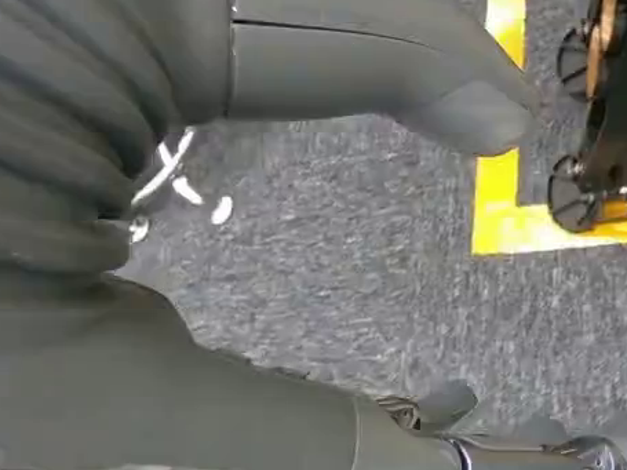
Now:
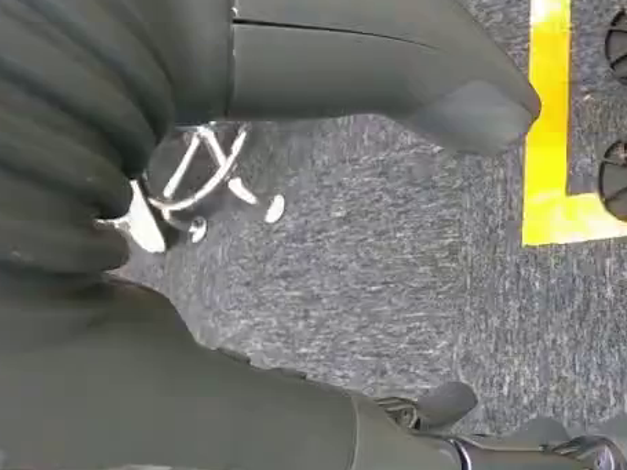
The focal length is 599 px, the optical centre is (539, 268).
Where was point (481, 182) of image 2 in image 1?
[433, 191]
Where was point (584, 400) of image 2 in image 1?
[529, 407]
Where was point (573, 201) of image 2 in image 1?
[523, 212]
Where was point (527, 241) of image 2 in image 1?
[476, 250]
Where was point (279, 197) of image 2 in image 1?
[226, 198]
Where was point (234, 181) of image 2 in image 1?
[180, 180]
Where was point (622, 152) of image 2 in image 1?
[569, 166]
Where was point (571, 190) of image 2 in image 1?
[521, 201]
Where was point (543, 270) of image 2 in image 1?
[492, 279]
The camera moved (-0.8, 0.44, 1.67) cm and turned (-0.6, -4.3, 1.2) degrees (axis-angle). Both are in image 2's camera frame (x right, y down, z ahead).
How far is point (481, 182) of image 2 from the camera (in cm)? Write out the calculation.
In image 1: (433, 191)
Lens distortion: small
Corrected for the turn = (433, 191) rotated by (0.6, 4.3, -1.2) degrees = (477, 187)
Shift in y = 187 − 182 = 5 px, too small to triangulate
Depth ≈ 82.8 cm
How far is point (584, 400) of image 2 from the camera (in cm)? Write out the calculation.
In image 1: (529, 407)
Lens distortion: small
Corrected for the turn = (529, 407) rotated by (0.6, 4.3, -1.2) degrees = (577, 400)
Shift in x = 577 − 584 = -7 px, too small to triangulate
Depth ≈ 68.0 cm
